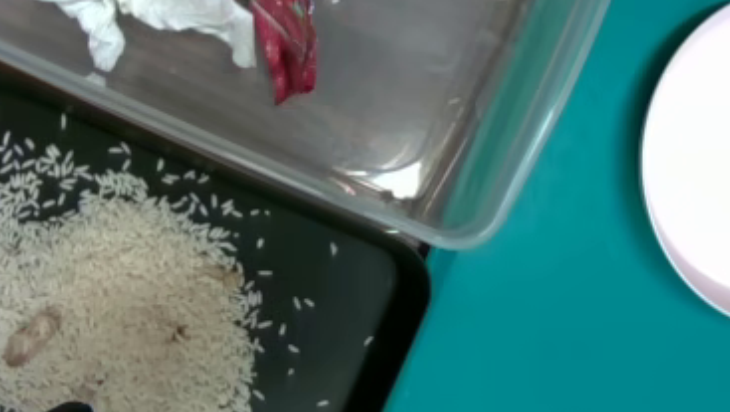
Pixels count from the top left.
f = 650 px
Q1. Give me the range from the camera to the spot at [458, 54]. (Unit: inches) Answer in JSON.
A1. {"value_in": 13.2}

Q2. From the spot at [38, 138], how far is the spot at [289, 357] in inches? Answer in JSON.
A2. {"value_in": 6.4}

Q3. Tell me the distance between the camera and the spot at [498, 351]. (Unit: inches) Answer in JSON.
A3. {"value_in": 13.6}

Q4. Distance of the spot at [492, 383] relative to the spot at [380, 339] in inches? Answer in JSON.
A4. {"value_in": 2.6}

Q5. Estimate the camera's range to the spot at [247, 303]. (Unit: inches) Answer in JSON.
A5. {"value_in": 13.1}

